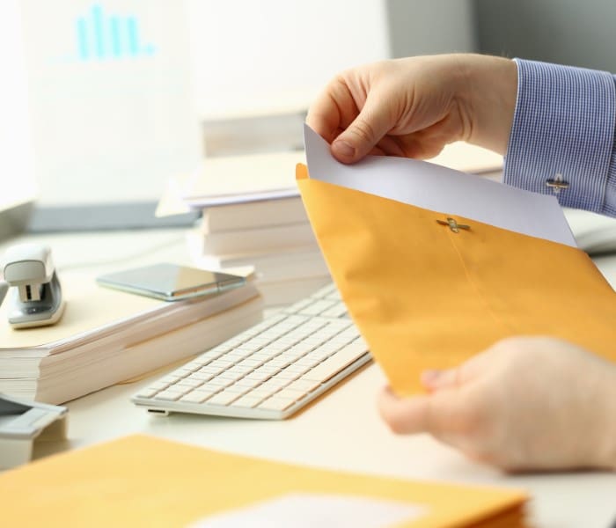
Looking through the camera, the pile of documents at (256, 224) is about 142.2 cm away.
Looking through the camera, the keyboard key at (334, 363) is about 111.1 cm away.
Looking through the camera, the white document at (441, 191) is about 114.0 cm away.
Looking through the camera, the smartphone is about 125.5 cm away.
